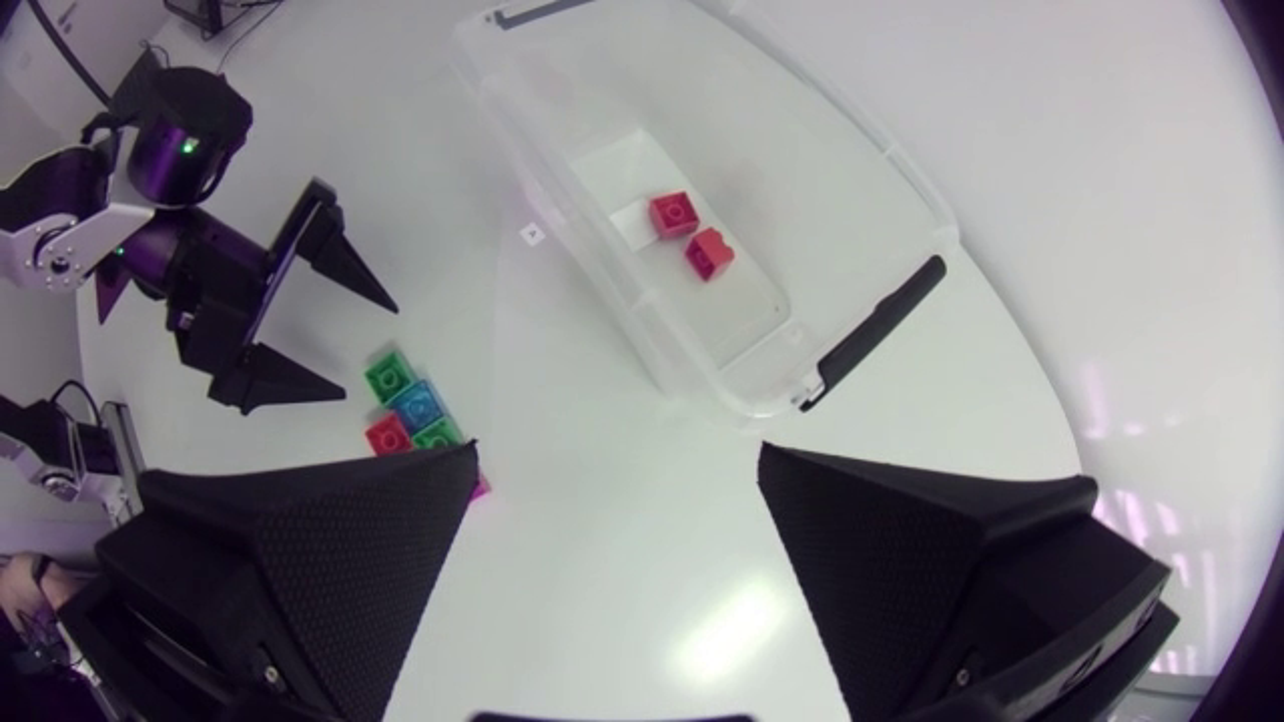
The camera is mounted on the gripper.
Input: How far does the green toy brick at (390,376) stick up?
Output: around 0.020 meters
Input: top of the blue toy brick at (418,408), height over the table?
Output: around 0.019 meters
